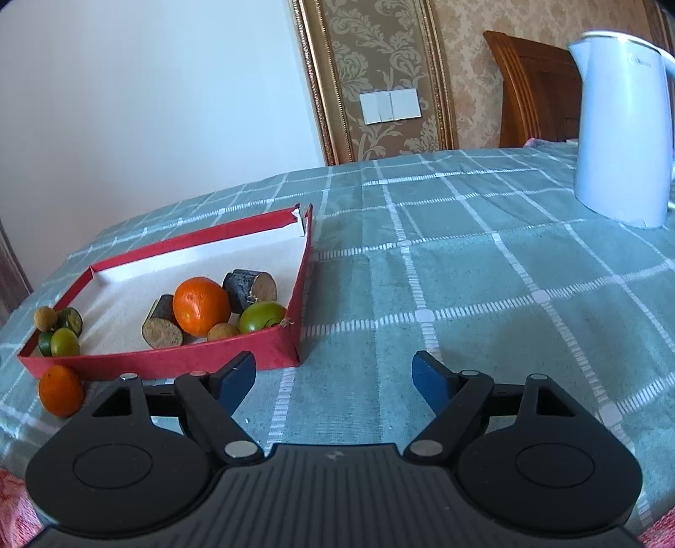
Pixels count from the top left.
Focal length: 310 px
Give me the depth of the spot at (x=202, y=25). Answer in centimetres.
roughly 61.5 cm
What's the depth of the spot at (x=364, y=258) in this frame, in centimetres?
roughly 28.5 cm
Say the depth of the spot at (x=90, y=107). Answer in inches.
roughly 24.8 in
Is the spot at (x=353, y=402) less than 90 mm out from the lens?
nope
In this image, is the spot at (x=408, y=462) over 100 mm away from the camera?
nope
